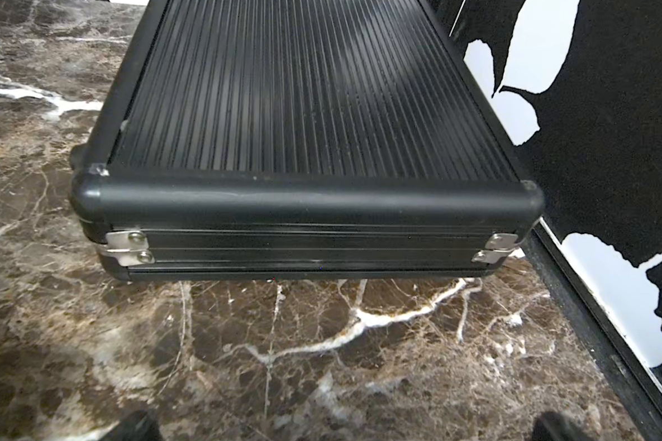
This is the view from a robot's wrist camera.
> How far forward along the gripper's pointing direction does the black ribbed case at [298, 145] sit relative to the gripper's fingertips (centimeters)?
10.3 cm
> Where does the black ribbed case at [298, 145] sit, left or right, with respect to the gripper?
left
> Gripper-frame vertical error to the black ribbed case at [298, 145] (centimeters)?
up 3.7 cm
